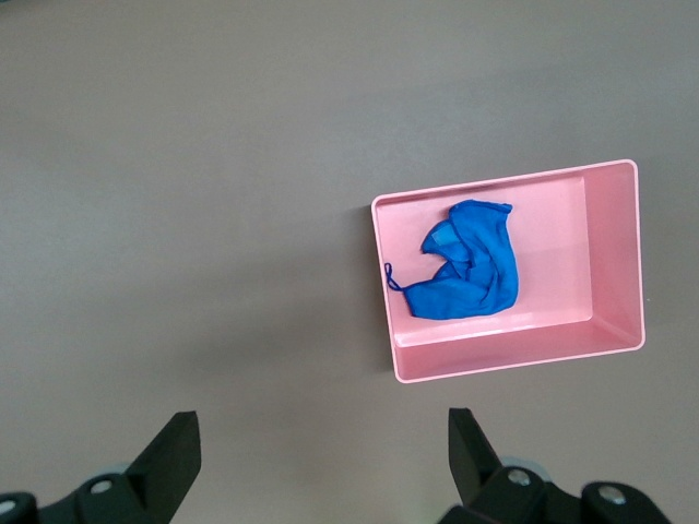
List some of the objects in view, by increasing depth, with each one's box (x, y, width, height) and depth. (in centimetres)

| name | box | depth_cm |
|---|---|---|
| blue cloth bag | [384, 200, 135, 120] | 60.5 |
| pink plastic bin | [372, 160, 272, 223] | 61.4 |

